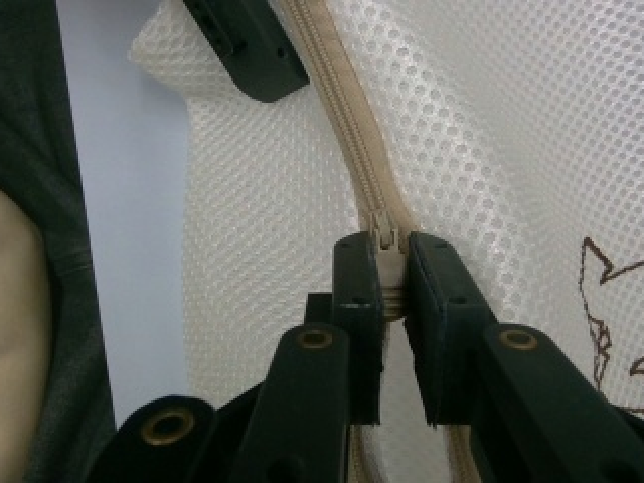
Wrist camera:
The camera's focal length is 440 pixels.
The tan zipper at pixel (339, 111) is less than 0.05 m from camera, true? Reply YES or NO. NO.
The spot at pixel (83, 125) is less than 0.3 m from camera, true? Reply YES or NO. YES.
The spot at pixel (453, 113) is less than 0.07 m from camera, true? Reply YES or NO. NO.
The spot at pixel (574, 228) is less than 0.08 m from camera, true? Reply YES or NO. NO.
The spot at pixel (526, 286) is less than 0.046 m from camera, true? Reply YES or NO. NO.
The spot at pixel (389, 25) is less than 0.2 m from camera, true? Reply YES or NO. YES.
